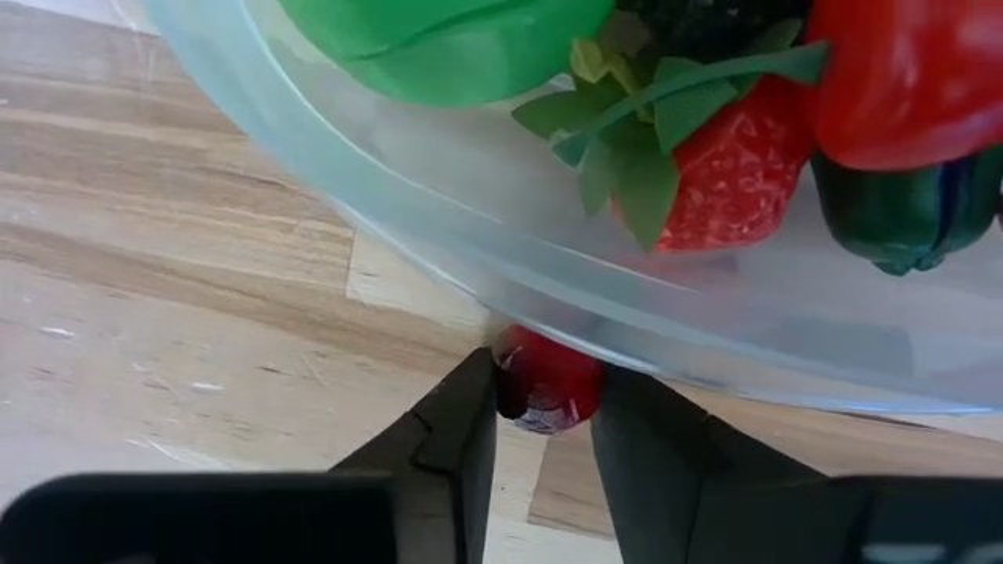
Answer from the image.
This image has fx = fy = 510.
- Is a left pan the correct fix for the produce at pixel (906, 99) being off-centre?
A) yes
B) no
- B
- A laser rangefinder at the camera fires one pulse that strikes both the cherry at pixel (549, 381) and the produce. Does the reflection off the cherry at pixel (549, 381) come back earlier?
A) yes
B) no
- B
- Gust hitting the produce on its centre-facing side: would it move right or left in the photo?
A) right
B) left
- A
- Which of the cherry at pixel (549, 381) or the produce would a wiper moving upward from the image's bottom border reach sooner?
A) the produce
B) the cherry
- B
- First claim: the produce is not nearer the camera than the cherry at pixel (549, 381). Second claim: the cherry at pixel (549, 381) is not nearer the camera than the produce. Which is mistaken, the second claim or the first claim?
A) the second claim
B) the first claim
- B
